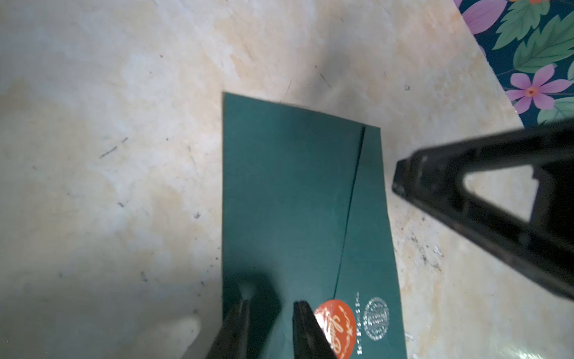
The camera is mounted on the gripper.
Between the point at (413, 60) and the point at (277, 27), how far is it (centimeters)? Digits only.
13.1

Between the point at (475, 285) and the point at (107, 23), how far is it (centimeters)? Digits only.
27.1

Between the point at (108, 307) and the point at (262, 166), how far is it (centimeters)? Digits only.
7.8

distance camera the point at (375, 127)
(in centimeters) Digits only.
15.9

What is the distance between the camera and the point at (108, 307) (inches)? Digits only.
2.9

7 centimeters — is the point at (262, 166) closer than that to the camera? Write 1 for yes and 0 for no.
0

